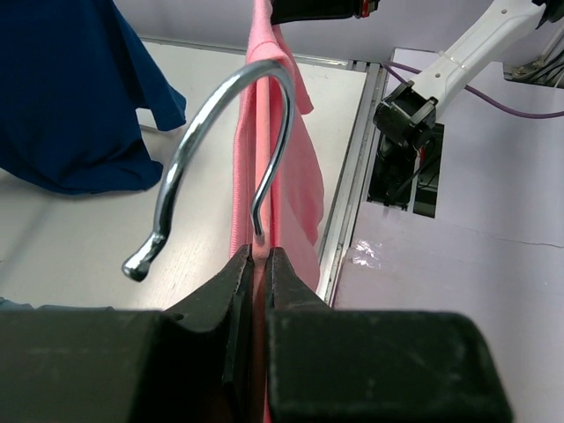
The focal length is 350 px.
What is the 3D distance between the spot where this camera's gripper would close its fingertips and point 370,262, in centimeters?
43.4

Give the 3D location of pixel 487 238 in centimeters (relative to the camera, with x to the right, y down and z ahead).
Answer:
(34.6, 3.8, 55.9)

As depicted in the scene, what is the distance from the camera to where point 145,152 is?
641mm

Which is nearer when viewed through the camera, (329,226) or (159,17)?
(329,226)

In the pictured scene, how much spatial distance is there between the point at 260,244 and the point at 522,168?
0.658 m

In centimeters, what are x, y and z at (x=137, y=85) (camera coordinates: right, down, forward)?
(-20.8, -19.5, 51.6)

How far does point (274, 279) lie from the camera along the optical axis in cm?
10.2

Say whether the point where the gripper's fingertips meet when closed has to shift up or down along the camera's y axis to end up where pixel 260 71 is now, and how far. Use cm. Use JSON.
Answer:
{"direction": "up", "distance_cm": 6.0}

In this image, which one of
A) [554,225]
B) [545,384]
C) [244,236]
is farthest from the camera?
[554,225]

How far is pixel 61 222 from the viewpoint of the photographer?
62.9 centimetres

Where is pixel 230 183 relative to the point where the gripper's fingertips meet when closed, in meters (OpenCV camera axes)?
(-0.078, -0.074, 0.490)

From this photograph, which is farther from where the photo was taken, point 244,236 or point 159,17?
point 159,17

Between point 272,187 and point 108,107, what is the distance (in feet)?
1.567

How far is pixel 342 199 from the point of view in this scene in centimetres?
61.2

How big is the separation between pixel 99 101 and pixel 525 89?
2.592ft

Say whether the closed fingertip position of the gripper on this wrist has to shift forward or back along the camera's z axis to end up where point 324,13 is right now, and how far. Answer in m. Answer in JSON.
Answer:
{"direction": "forward", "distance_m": 0.162}

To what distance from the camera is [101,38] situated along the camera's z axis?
0.445 metres

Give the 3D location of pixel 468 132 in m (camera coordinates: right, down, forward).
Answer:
(0.367, -0.156, 0.652)

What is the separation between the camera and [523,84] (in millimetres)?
691

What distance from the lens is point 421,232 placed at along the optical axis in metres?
0.569

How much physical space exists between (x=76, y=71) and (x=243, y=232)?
477 mm

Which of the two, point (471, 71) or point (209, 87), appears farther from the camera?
point (209, 87)

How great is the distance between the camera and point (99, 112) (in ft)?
1.763

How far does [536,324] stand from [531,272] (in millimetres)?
80

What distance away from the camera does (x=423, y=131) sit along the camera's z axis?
1.680 feet

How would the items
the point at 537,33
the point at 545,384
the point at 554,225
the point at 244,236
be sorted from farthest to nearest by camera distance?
the point at 537,33 → the point at 554,225 → the point at 545,384 → the point at 244,236

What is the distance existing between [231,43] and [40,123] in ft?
1.647
